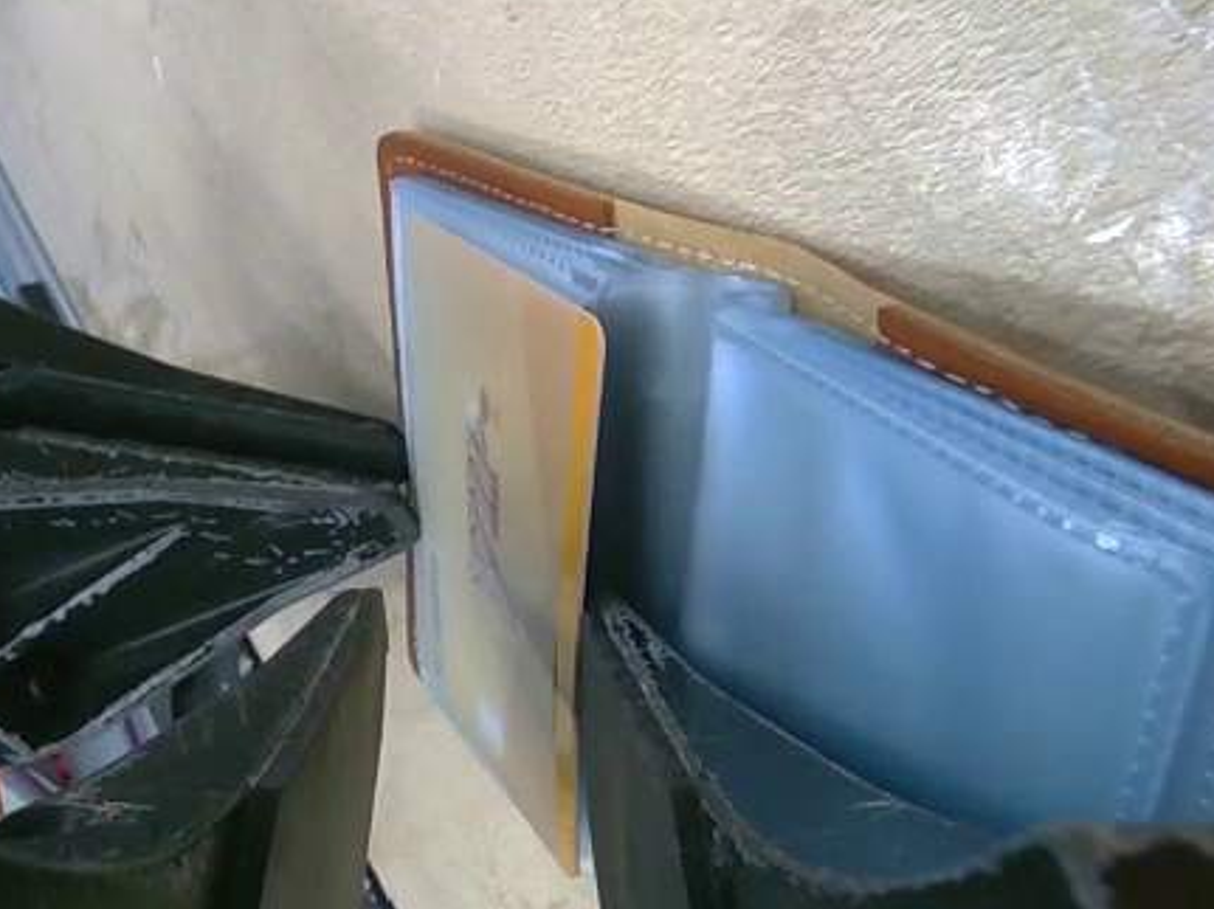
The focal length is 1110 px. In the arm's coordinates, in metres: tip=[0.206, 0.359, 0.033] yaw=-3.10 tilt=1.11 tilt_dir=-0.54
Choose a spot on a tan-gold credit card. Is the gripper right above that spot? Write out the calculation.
Tan-gold credit card: pixel (502, 364)
Going straight down, the gripper lands at: (516, 600)
Error right in the image ≈ -0.002 m
Error up in the image ≈ 0.033 m
Image right, in the arm's axes = (cos(yaw), sin(yaw)) = (cos(-3.10), sin(-3.10)) = (-0.999, -0.042)
Image up, in the arm's axes = (-sin(yaw), cos(yaw)) = (0.042, -0.999)
Move = error right × image right + error up × image up = -0.002 × (-0.999, -0.042) + 0.033 × (0.042, -0.999) = (0.003, -0.033) m
Goal = tip + move = (0.206, 0.359) + (0.003, -0.033) = (0.209, 0.326) m
Distance to move = √(0.003² + (-0.033)²) = 0.033 m
Lined up (within 0.02 m)? 0.033 ≥ 0.02, so no
